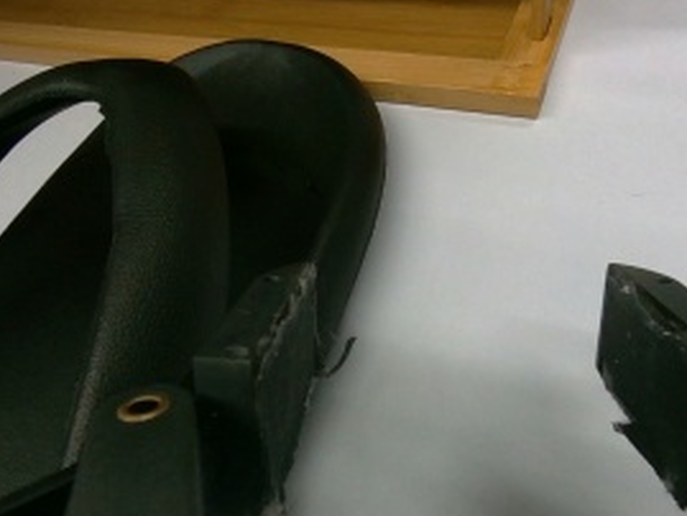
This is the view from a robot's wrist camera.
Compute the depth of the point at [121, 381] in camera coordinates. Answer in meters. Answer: 0.095 meters.
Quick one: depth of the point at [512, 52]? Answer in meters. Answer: 0.205 meters.
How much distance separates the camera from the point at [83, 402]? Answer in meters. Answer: 0.085 meters.
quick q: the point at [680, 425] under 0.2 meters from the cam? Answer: Yep.
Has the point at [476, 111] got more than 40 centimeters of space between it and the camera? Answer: Nope.
